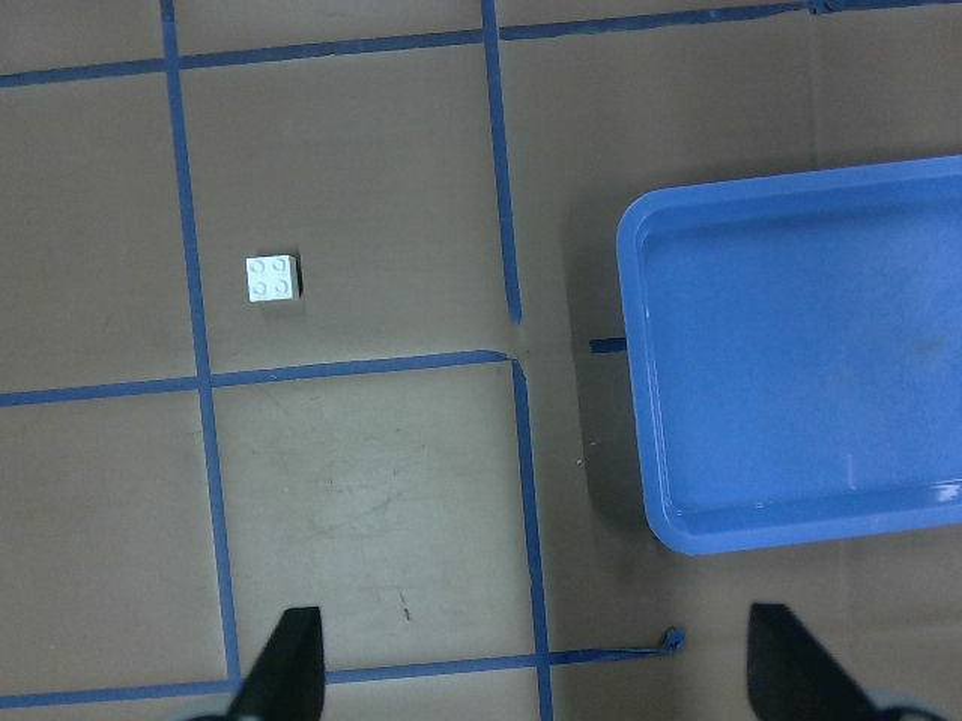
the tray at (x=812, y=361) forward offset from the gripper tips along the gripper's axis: 37.2cm
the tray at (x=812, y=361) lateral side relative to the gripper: right
